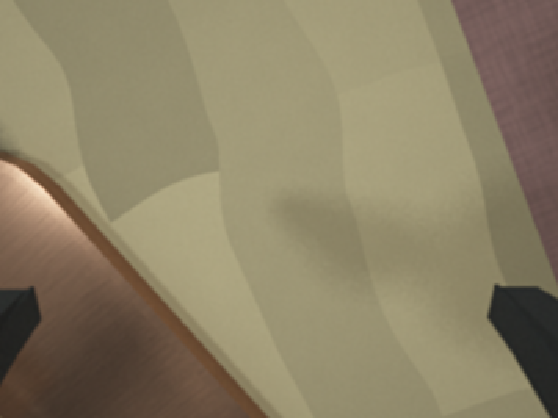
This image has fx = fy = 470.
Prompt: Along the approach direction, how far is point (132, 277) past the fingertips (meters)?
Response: 0.075 m

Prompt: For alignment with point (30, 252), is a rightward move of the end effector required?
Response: no

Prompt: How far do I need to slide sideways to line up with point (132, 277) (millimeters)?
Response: left 48 mm

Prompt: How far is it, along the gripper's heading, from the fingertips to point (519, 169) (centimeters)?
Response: 8.3 cm

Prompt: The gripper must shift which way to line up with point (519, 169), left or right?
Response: right

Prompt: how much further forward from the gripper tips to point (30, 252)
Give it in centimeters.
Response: 8.3 cm

